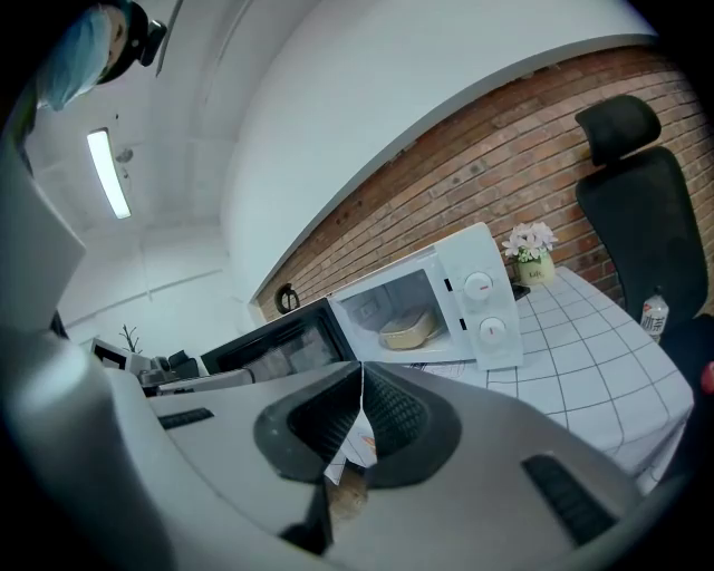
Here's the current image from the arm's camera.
The camera sees the spot at pixel [215, 177] at a depth of 173.9 cm.
Looking through the camera, the spot at pixel [387, 251] is about 83.2 cm away.
The spot at pixel [461, 303] lies at roughly 23.9 cm from the camera.
distance from the spot at pixel [479, 312] to the spot at pixel [461, 303] is roughly 3.1 cm
